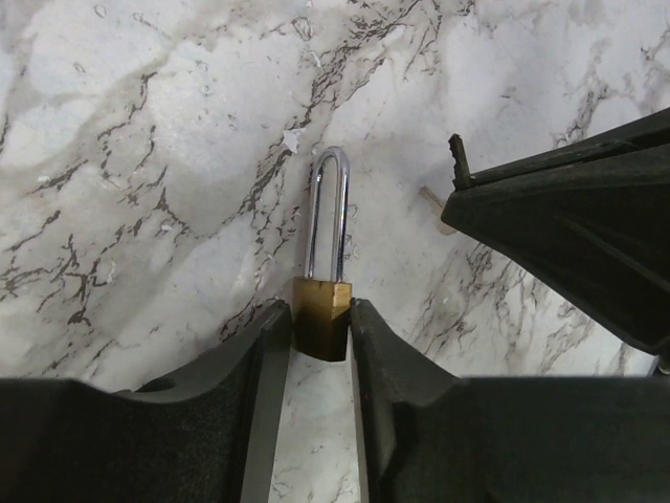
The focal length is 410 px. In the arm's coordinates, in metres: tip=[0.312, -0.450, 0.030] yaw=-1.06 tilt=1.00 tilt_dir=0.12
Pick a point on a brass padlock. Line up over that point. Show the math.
Brass padlock: at (321, 303)
Where the gripper would land: (319, 308)
Error right in the picture ≈ -0.005 m
Error up in the picture ≈ 0.003 m
Picture right, in the arm's axes = (cos(yaw), sin(yaw)) = (cos(-1.06), sin(-1.06)) = (0.489, -0.872)
Picture up, in the arm's axes = (-sin(yaw), cos(yaw)) = (0.872, 0.489)
Move = error right × picture right + error up × picture up = -0.005 × (0.489, -0.872) + 0.003 × (0.872, 0.489) = (0.000, 0.006) m
Target = tip + move = (0.312, -0.450) + (0.000, 0.006) = (0.312, -0.444) m
Length of the move = √(0.000² + 0.006²) = 0.006 m
Already lined up (within 0.02 m)? 0.006 < 0.02, so yes
